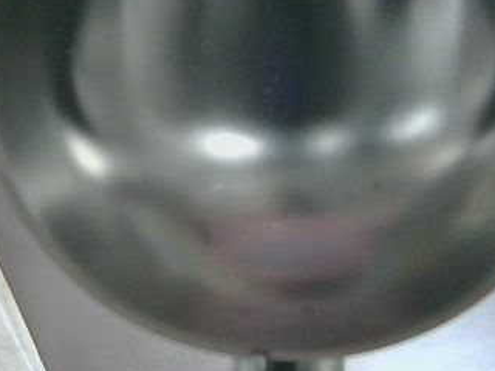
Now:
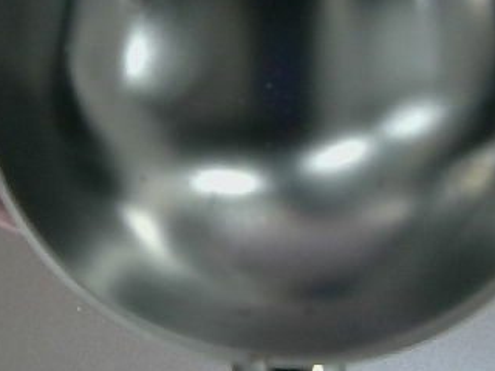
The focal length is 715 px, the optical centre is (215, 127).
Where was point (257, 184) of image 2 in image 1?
moved
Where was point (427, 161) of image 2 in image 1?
moved
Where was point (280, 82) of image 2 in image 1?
moved
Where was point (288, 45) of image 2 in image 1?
moved
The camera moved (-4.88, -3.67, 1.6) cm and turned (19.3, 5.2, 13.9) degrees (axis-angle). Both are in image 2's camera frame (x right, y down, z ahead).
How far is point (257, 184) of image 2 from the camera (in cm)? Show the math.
Same point in image 1: it moved, so can't triangulate
Depth by eye ~ 12.4 cm
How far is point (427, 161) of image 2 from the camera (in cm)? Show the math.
Same point in image 1: it moved, so can't triangulate
Depth by eye ~ 12.2 cm
